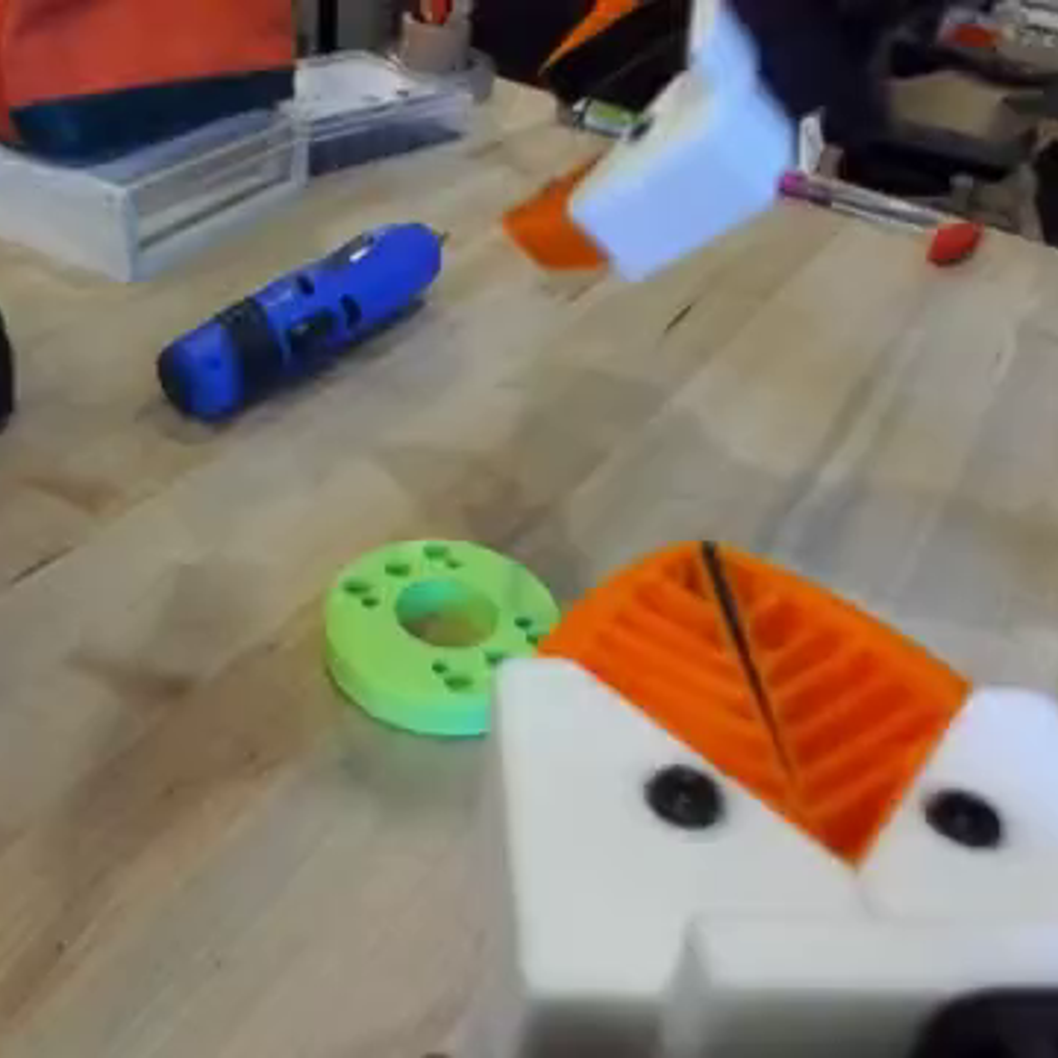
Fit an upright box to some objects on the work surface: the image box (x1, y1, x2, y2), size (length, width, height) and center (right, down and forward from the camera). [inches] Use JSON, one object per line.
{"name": "green plastic ring", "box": [323, 541, 558, 738], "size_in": [3.3, 2.9, 0.8], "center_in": [-1.5, 1.6, 15.4]}

